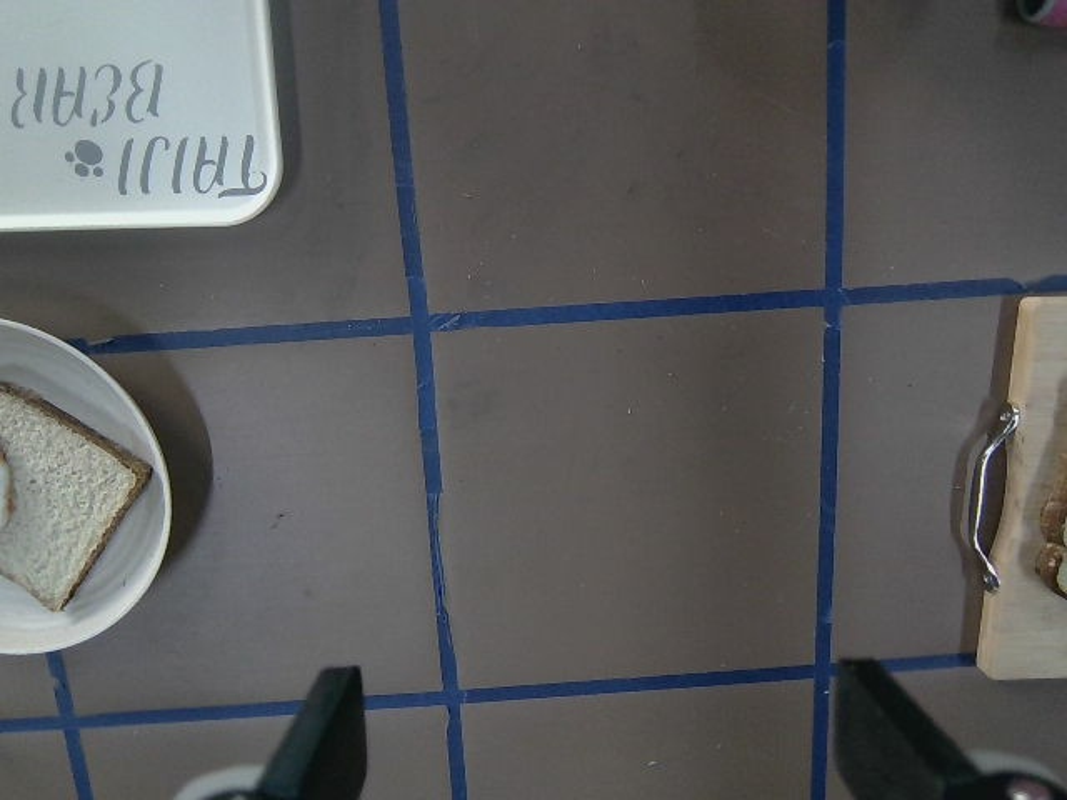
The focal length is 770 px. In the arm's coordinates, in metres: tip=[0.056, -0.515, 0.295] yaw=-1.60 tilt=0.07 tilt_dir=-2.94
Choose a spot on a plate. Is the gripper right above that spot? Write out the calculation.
Plate: at (39, 362)
Where the gripper would land: (550, 418)
Error right in the picture ≈ -0.286 m
Error up in the picture ≈ 0.040 m
Picture right, in the arm's axes = (cos(yaw), sin(yaw)) = (cos(-1.60), sin(-1.60)) = (-0.029, -1.000)
Picture up, in the arm's axes = (-sin(yaw), cos(yaw)) = (1.000, -0.029)
Move = error right × picture right + error up × picture up = -0.286 × (-0.029, -1.000) + 0.040 × (1.000, -0.029) = (0.048, 0.285) m
New position = tip + move = (0.056, -0.515) + (0.048, 0.285) = (0.104, -0.230) m
Distance to move = √(0.048² + 0.285²) = 0.289 m
Lined up (within 0.02 m)? 0.289 ≥ 0.02, so no
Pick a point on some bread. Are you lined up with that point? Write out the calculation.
Bread: at (75, 482)
Where the gripper would land: (550, 418)
Error right in the picture ≈ -0.270 m
Error up in the picture ≈ -0.028 m
Picture right, in the arm's axes = (cos(yaw), sin(yaw)) = (cos(-1.60), sin(-1.60)) = (-0.029, -1.000)
Picture up, in the arm's axes = (-sin(yaw), cos(yaw)) = (1.000, -0.029)
Move = error right × picture right + error up × picture up = -0.270 × (-0.029, -1.000) + (-0.028) × (1.000, -0.029) = (-0.020, 0.271) m
New position = tip + move = (0.056, -0.515) + (-0.020, 0.271) = (0.036, -0.244) m
Distance to move = √((-0.020)² + 0.271²) = 0.272 m
Lined up (within 0.02 m)? 0.272 ≥ 0.02, so no
